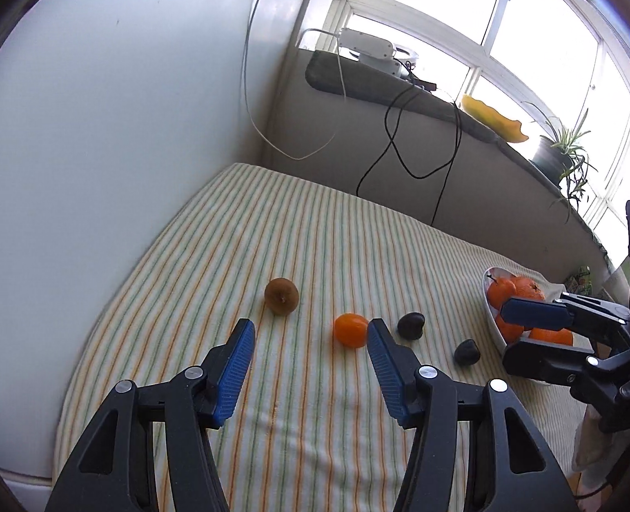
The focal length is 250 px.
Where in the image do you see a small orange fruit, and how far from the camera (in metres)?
(349, 330), 0.171 metres

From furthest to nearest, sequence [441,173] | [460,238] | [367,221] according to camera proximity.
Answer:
1. [460,238]
2. [441,173]
3. [367,221]

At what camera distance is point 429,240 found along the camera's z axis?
0.326 meters

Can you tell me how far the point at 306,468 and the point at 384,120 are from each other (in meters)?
0.525

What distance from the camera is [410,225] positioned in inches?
13.12

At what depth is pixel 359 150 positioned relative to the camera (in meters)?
0.478

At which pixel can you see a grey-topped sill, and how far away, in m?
(418, 97), 0.385 m

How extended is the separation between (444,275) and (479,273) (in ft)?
0.294

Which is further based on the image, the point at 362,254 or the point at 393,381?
the point at 362,254

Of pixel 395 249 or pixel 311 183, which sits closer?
pixel 395 249

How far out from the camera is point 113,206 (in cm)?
12.5

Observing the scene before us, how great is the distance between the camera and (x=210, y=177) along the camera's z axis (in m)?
0.286

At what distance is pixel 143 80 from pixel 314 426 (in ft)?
0.813

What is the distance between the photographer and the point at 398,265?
0.270 meters

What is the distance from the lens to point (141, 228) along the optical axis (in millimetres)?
171

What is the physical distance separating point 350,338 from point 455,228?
54.0 centimetres

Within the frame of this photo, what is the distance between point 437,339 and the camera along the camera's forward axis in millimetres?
208

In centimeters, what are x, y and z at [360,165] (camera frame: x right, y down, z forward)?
(9.7, -19.1, 49.9)

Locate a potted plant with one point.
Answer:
(561, 150)

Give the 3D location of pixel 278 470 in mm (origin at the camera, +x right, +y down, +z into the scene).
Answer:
(-20, 123, 103)

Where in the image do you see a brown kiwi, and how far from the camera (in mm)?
(281, 295), 176 mm

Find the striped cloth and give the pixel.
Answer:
[316, 241]

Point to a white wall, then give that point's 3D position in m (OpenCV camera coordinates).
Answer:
(111,150), at (-0.125, -0.065, 0.105)
